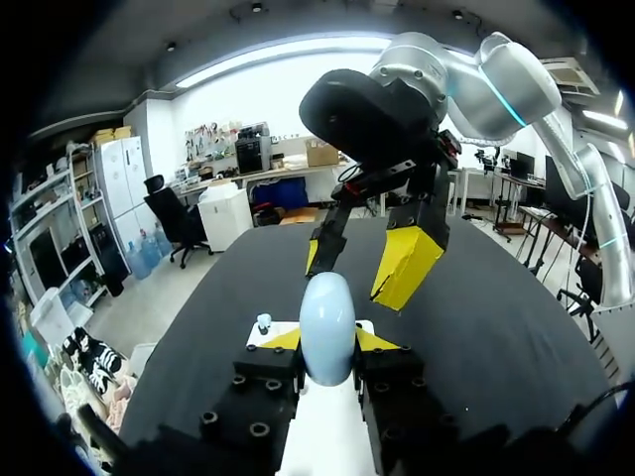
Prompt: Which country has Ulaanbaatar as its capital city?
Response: Ulaanbaatar is the capital city of Mongolia.

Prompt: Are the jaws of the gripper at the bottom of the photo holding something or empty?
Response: Holding an object

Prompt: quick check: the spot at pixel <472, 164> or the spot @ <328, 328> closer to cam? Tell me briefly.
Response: Closer: the spot @ <328, 328>

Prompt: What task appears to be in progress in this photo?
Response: A robotic gripper appears to be handling a smooth, rounded object above a dark table.

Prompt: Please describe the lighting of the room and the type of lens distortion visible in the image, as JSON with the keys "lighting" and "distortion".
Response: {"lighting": "bright indoor lighting", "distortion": "wide-angle fisheye"}

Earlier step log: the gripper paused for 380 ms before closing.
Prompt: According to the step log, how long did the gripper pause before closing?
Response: The gripper paused for 380 ms before closing.

